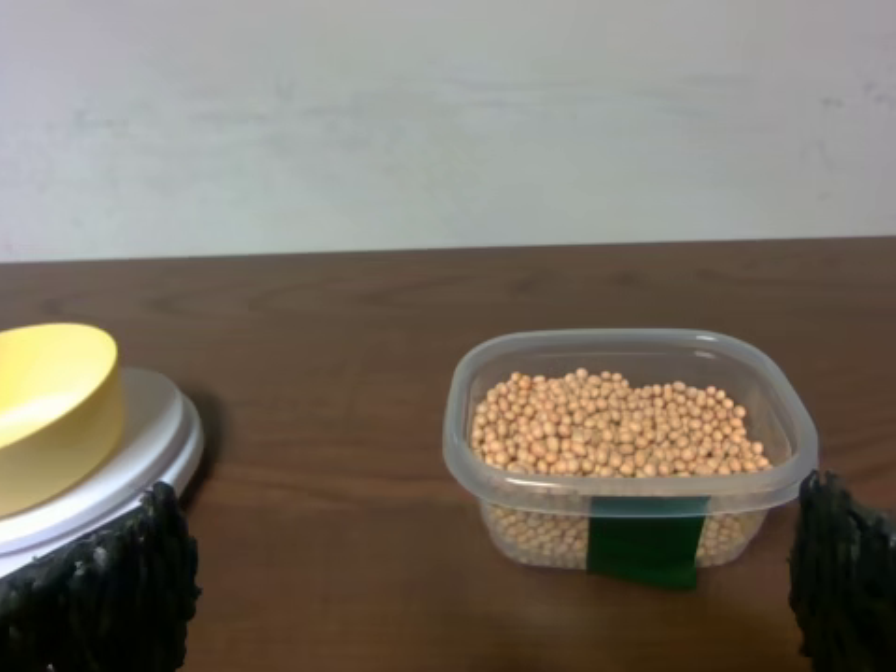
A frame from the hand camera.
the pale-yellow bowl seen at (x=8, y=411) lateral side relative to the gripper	left
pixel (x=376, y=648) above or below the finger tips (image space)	below
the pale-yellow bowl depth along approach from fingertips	21.2cm
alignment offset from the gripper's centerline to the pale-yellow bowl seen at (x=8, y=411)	left by 26.5cm / down by 10.8cm
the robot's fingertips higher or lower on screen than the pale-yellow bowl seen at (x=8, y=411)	lower
